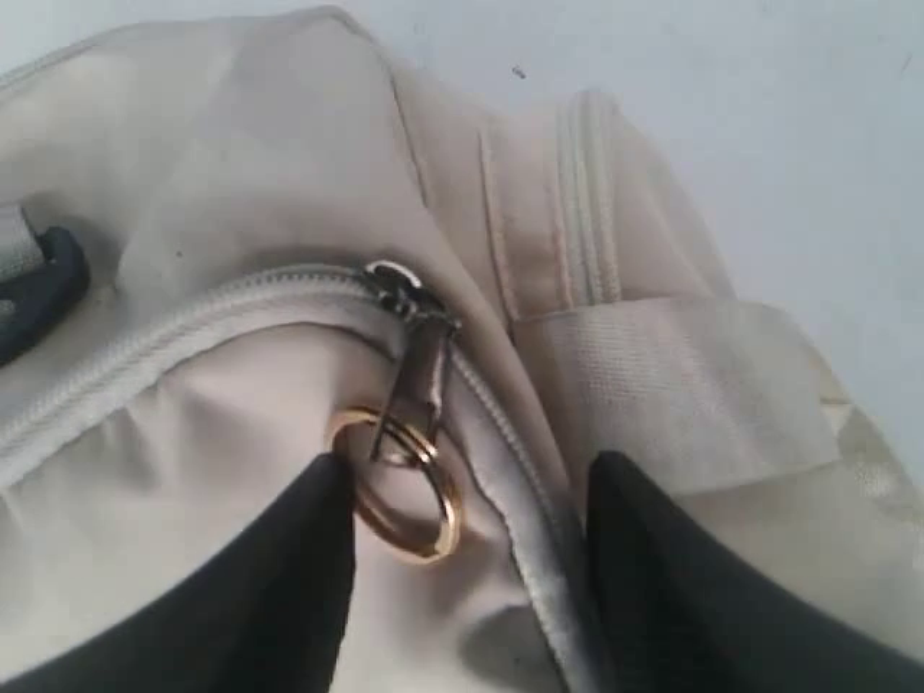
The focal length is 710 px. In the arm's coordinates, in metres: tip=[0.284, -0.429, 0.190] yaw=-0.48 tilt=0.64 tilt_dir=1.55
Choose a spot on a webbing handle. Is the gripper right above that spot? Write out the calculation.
Webbing handle: pixel (679, 390)
Where the gripper would land: (469, 503)
Offset right in the image ≈ 0.035 m
Offset up in the image ≈ 0.020 m
Image right, in the arm's axes = (cos(yaw), sin(yaw)) = (cos(-0.48), sin(-0.48)) = (0.887, -0.462)
Image up, in the arm's axes = (-sin(yaw), cos(yaw)) = (0.462, 0.887)
Move = offset right × image right + offset up × image up = 0.035 × (0.887, -0.462) + 0.020 × (0.462, 0.887) = (0.040, 0.002) m
Target = tip + move = (0.284, -0.429) + (0.040, 0.002) = (0.324, -0.427) m
Length of the move = √(0.040² + 0.002²) = 0.040 m
Lined up (within 0.02 m)? 0.040 ≥ 0.02, so no
